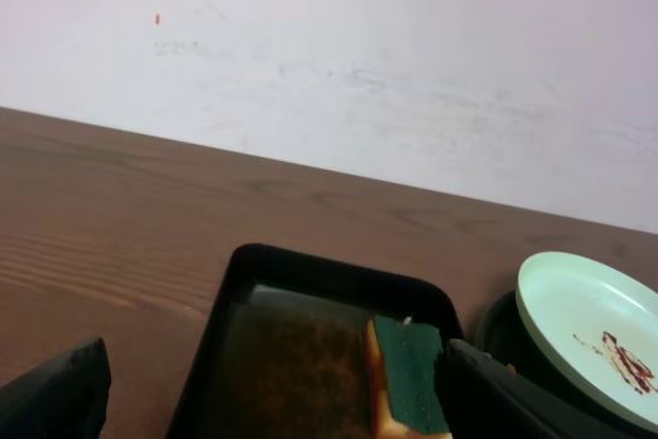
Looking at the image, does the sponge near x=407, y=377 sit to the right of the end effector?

yes

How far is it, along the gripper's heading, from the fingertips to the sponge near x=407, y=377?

12.1 cm in the pointing direction.

